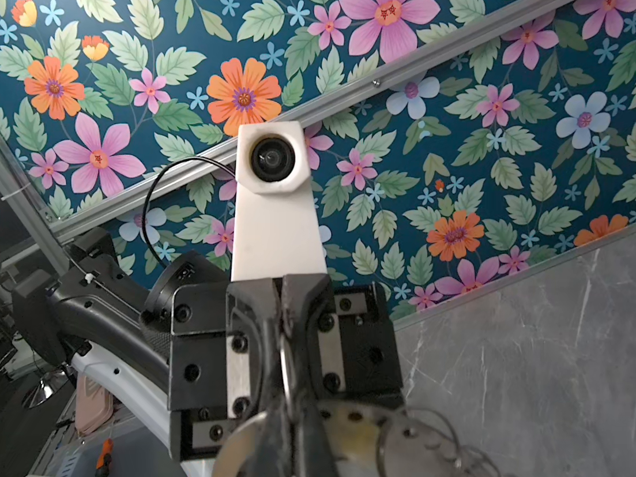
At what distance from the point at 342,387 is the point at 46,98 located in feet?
2.080

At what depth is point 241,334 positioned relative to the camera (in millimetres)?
164

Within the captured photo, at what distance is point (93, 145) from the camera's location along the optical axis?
1.953 ft

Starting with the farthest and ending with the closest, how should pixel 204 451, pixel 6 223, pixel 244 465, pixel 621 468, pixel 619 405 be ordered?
pixel 6 223, pixel 619 405, pixel 621 468, pixel 204 451, pixel 244 465

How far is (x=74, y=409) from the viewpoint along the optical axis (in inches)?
34.88

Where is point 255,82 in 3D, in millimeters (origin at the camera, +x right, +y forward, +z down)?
(-98, 585, -232)

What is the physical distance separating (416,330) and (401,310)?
10.0 cm

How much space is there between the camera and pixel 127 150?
0.606 meters

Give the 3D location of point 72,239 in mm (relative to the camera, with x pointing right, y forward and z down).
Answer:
(-421, 639, 0)

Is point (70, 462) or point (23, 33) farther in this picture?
point (70, 462)

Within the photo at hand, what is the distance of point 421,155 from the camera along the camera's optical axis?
67.0cm

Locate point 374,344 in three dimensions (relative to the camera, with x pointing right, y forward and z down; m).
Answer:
(0.026, 0.193, 0.046)

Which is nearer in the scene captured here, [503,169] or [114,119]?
[114,119]

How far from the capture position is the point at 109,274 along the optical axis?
0.341 meters

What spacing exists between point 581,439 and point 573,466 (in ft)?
0.103

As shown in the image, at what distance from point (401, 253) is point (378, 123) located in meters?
0.236

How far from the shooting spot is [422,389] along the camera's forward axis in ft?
1.974

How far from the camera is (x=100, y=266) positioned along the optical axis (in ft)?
1.126

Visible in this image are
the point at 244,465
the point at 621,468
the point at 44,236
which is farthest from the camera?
the point at 44,236

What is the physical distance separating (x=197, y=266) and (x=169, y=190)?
1.381 feet

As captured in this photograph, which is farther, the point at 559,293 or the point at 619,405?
the point at 559,293

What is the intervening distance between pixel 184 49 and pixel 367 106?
0.983 feet

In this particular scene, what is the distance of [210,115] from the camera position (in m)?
0.599
